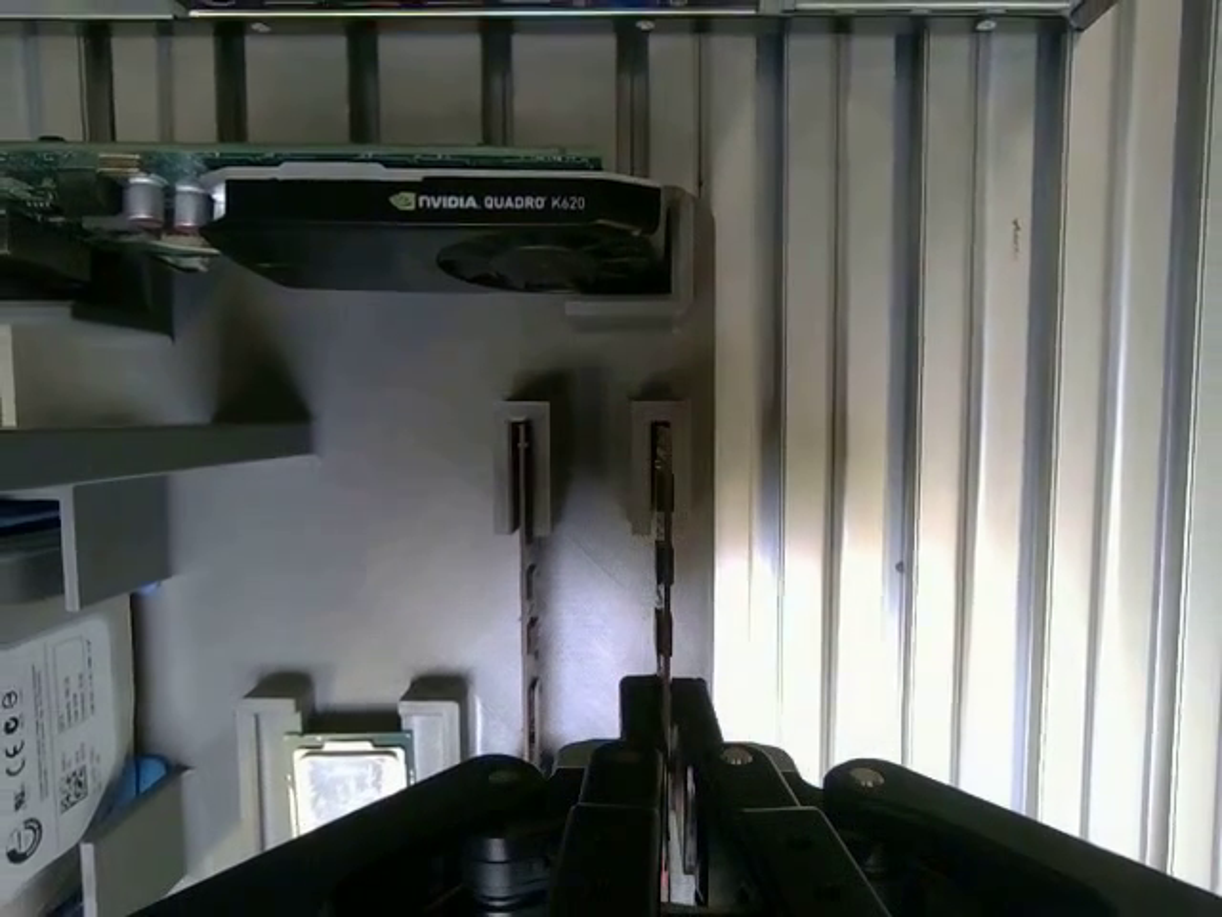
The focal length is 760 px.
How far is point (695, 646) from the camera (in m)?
0.219
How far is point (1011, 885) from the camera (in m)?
0.091
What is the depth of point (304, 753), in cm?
21.3
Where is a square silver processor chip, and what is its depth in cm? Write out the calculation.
Location: (340, 774)
Opposite edges: (291, 786), (411, 779)
Size in the image = sqrt((411 - 291)^2 + (786 - 779)^2) = 120 px
Physical size ≈ 3.5 cm
Distance from the camera = focal length * physical size / size in the image = 760 * 3.5 / 120 = 22.2 cm
